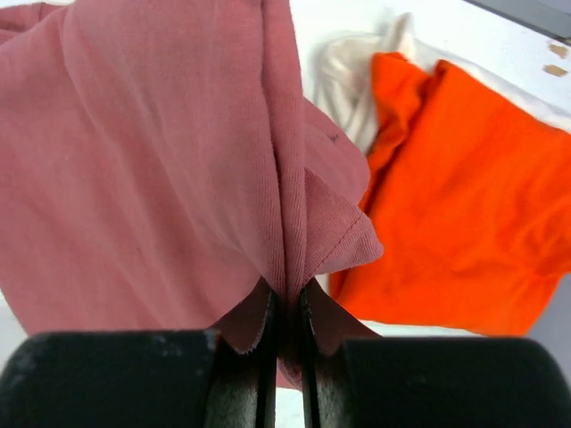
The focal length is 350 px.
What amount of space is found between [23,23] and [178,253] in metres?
0.160

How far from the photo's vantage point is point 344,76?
0.830 feet

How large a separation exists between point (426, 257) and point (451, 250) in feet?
0.083

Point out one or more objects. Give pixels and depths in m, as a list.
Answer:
- orange t-shirt [464,205]: 0.279 m
- white t-shirt [352,76]: 0.254 m
- rose-red t-shirt [134,178]: 0.174 m

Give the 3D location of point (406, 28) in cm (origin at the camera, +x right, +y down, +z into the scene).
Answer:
(8.1, -13.7, 24.9)

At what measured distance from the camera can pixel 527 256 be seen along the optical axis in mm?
319

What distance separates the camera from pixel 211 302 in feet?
0.594

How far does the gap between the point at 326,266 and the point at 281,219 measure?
0.089 ft

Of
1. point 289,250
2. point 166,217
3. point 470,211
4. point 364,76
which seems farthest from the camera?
point 470,211

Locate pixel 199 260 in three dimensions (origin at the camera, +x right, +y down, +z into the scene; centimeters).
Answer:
(-4.7, 2.1, 17.6)

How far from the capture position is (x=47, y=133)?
7.47 inches

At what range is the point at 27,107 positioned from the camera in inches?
7.35

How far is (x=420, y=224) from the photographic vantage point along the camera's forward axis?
0.269 m

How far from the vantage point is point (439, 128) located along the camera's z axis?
24.9 cm

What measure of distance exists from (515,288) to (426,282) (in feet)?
0.365

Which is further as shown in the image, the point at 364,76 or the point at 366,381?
the point at 364,76

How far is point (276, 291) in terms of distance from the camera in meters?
0.110

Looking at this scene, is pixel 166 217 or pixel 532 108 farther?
pixel 532 108
